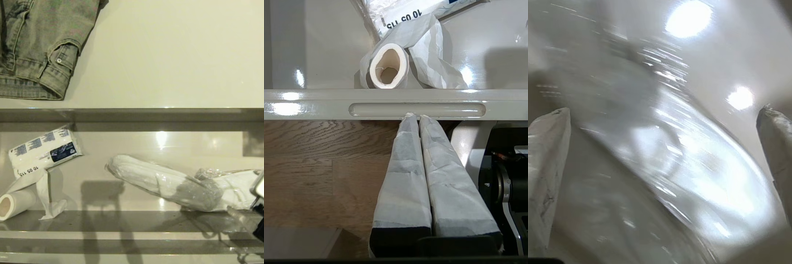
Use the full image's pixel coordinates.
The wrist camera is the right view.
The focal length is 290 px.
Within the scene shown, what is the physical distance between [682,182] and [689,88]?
101 millimetres

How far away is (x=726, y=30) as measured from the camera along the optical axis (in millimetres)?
295

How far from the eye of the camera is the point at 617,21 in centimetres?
28.7

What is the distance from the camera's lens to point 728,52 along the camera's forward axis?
0.303m

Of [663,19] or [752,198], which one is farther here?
[752,198]

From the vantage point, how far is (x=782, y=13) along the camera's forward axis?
11.39 inches

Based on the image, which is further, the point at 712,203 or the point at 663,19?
the point at 712,203

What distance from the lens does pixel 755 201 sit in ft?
1.069

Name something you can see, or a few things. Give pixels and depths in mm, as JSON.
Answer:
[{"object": "shiny wrap", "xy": [675, 160], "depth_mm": 307}]

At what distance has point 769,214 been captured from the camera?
32.7cm

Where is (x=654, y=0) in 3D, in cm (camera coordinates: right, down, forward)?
(-0.6, -12.8, 28.2)

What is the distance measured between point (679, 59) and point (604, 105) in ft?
0.294

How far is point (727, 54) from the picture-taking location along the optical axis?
303mm

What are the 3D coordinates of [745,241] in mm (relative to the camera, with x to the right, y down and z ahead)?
(99, 128, 341)

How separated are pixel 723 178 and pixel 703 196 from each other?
3.0 centimetres

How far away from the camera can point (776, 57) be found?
305 millimetres

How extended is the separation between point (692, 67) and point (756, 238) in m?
0.205
